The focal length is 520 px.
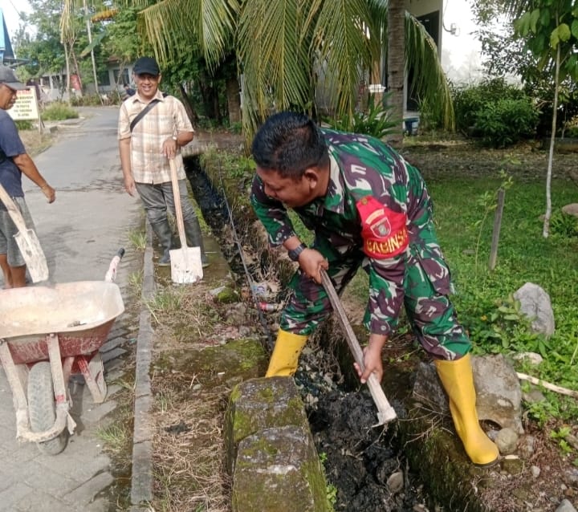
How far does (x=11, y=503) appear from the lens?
2439 millimetres

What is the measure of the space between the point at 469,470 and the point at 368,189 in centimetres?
131

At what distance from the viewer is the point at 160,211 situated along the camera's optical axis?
4832 millimetres

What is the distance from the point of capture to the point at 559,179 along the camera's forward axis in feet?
24.0

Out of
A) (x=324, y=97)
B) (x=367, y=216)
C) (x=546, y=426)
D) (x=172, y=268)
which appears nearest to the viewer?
(x=367, y=216)

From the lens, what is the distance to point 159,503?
226 cm

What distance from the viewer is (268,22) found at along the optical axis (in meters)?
5.69

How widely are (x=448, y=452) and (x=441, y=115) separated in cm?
892

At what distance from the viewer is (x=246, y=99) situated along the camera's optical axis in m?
6.64

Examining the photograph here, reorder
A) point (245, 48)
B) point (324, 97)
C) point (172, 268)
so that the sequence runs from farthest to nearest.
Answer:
point (324, 97)
point (245, 48)
point (172, 268)

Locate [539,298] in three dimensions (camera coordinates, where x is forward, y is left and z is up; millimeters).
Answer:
(2918, -1399, -240)

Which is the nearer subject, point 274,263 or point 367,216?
point 367,216

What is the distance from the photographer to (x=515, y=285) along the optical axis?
3.57m

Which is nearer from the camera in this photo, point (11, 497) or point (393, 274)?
point (393, 274)

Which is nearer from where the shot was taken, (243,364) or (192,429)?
(192,429)

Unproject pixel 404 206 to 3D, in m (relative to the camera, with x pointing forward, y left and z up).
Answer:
(1.96, -0.43, 0.19)

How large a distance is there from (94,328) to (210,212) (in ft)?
19.1

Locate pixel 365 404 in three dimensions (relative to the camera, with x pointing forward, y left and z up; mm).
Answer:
(3146, -462, -898)

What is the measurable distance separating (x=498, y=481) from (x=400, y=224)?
117cm

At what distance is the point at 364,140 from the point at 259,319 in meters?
2.34

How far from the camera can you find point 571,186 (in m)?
6.74

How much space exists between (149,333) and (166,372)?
54 cm

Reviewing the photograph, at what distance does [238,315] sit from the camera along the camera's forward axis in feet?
13.5
